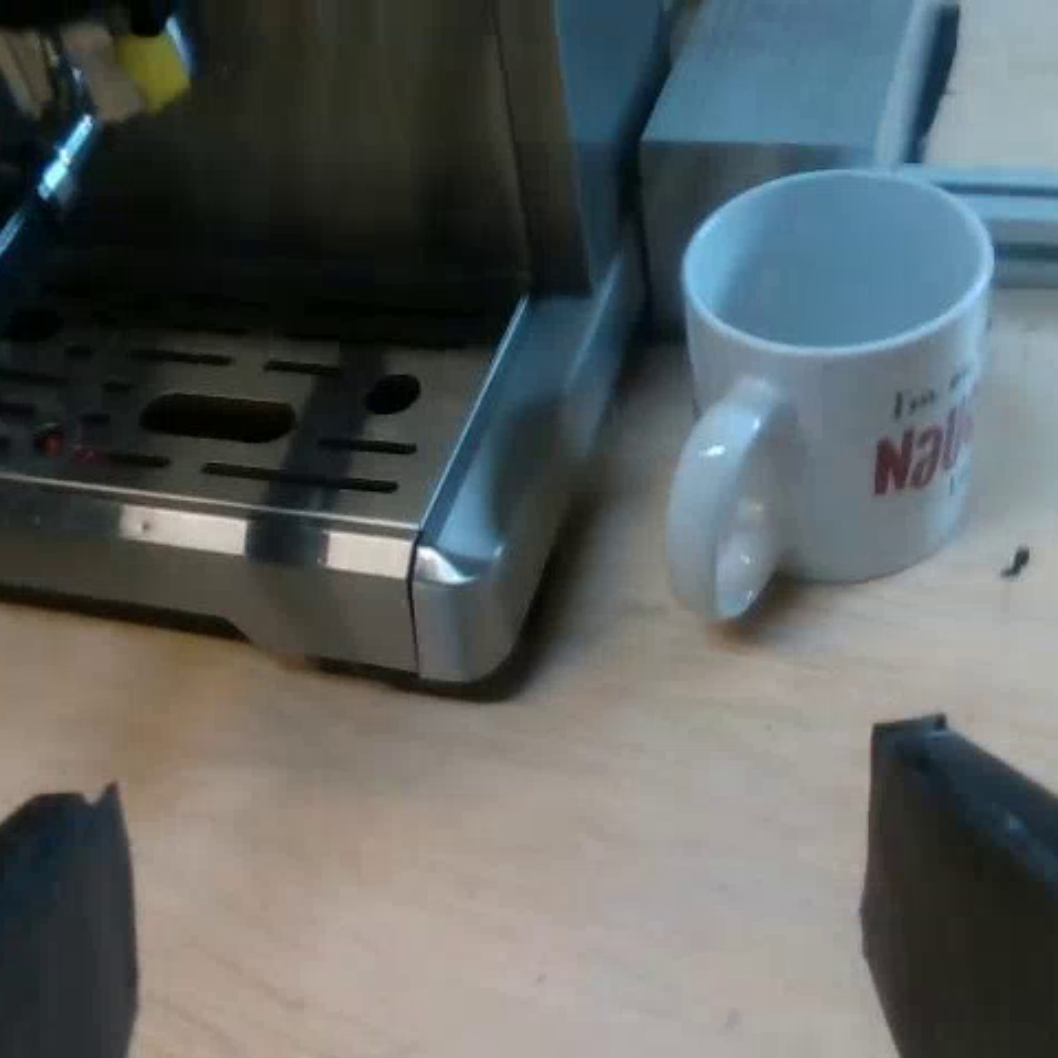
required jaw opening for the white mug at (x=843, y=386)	8 cm
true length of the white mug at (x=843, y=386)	12 cm
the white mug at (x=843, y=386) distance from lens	35 cm
